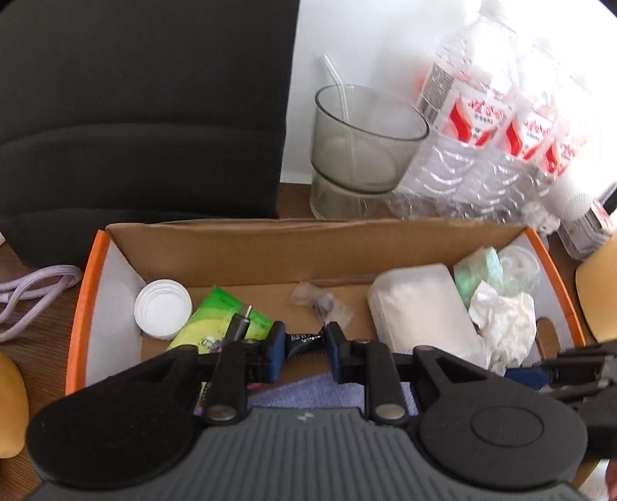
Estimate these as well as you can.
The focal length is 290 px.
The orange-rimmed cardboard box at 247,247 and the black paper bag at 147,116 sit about 10cm from each other.
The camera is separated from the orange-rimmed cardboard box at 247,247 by 17cm.
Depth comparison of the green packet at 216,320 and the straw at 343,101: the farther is the straw.
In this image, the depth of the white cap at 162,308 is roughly 17cm.
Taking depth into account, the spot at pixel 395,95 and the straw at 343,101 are 5cm apart.
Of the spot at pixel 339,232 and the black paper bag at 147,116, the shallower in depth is the black paper bag at 147,116.
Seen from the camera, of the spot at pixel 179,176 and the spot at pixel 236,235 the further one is the spot at pixel 236,235.
